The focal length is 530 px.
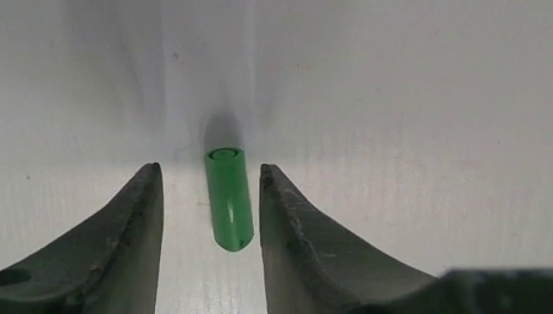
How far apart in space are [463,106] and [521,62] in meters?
0.021

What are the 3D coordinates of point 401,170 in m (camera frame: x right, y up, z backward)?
(0.039, -0.004, -0.173)

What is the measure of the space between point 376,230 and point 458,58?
6.1 cm

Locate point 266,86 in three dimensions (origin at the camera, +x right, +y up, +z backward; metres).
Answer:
(-0.003, 0.021, -0.156)

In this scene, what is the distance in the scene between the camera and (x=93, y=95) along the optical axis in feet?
0.494

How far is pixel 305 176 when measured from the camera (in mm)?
170

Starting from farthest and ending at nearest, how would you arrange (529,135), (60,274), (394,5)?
(529,135)
(394,5)
(60,274)

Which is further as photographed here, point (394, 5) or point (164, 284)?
point (164, 284)

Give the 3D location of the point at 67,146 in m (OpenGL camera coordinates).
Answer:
(-0.064, 0.003, -0.156)

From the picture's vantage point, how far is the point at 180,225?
0.562ft

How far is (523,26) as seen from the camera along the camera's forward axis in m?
0.159

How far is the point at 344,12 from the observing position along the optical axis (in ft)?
0.493

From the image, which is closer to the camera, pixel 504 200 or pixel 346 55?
pixel 346 55

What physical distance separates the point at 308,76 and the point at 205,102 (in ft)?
0.103

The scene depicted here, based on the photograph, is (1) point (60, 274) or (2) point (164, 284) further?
(2) point (164, 284)

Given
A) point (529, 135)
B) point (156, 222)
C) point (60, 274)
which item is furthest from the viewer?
point (529, 135)

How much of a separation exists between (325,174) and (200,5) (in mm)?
66

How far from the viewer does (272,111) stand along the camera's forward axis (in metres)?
0.160

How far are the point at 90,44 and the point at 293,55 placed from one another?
5.9 cm

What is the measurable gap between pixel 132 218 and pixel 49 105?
69 mm

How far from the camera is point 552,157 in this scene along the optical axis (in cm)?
17.7

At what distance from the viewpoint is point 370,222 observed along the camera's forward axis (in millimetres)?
179

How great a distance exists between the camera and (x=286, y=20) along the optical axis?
14.9 cm
